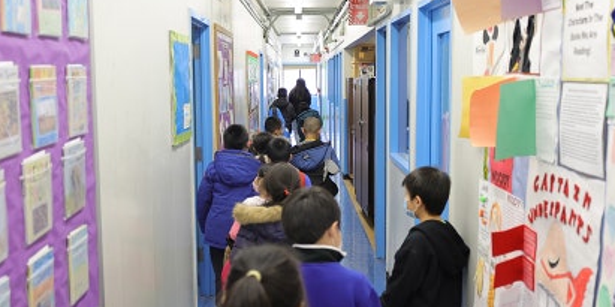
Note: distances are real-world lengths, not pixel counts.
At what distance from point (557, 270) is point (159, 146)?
2095 mm

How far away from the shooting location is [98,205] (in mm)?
2162

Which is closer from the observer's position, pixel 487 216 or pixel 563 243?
pixel 563 243

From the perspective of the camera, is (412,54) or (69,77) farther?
(412,54)

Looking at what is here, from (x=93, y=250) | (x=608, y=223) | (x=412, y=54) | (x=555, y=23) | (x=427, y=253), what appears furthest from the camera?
(x=412, y=54)

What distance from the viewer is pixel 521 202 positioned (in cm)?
200

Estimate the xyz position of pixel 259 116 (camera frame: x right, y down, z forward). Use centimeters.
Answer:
(-76, -59, 991)

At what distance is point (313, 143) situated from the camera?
4.90m

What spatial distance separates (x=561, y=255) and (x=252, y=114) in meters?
6.99

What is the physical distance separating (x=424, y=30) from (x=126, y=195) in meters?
2.15

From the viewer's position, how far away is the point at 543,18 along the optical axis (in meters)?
1.81

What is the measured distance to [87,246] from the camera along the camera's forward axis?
6.69ft

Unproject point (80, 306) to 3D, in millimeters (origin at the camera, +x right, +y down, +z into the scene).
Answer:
(-719, 482, 1975)

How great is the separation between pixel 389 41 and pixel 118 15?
10.1 ft

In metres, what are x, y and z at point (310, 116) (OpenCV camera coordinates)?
(0.02, -0.30, 5.09)

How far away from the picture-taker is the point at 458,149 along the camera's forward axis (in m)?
2.91

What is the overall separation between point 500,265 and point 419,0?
7.08ft

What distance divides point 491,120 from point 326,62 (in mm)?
13917

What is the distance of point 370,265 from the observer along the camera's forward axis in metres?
5.99

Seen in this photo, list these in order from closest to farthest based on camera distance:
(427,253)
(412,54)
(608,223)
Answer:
1. (608,223)
2. (427,253)
3. (412,54)

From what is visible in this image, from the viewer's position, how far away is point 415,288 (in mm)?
2508

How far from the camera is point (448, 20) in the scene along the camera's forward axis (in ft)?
11.5
